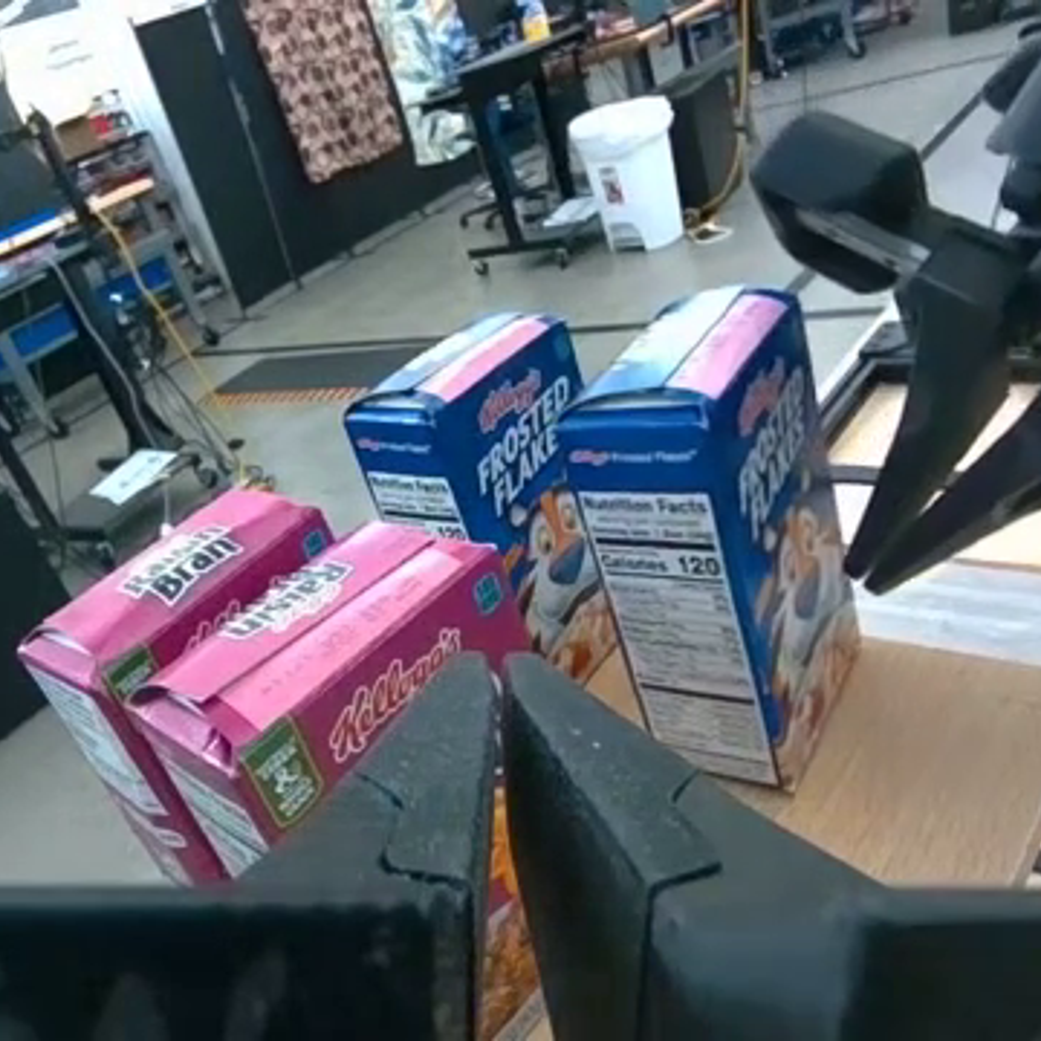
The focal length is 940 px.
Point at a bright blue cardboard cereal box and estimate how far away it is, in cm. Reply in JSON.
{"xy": [695, 449], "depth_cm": 21.7}
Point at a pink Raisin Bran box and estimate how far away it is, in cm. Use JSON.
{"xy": [128, 626], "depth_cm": 21.3}
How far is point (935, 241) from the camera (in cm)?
25.4
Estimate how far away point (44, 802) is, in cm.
214.1
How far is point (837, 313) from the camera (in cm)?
302.7
